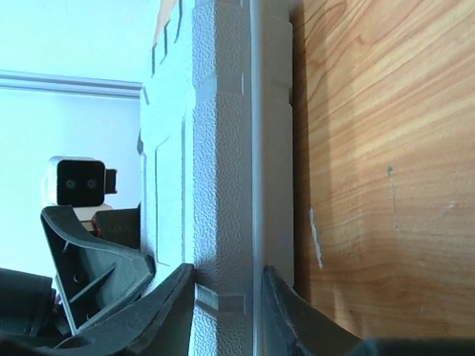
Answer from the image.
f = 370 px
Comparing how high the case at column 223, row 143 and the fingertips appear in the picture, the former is higher.
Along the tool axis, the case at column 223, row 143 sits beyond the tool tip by 4 centimetres.
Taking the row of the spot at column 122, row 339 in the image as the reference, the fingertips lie above it.
